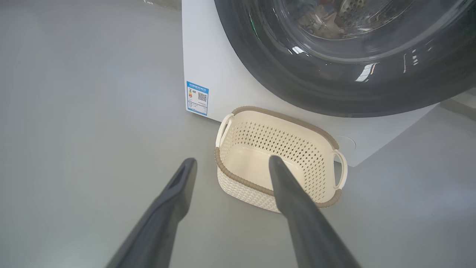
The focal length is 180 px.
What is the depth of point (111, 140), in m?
0.477
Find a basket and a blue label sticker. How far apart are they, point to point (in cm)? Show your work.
Basket: pixel (282, 141), depth: about 52.0 cm
Blue label sticker: pixel (197, 98), depth: about 52.3 cm
Offset in the image plane: about 27.3 cm
Depth offset = 52.3 - 52.0 = 0.3 cm
Total distance = sqrt(offset in the image plane^2 + depth offset^2) = sqrt(27.3^2 + 0.3^2) = 27.3 cm
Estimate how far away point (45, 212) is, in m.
0.343
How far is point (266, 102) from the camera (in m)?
0.470
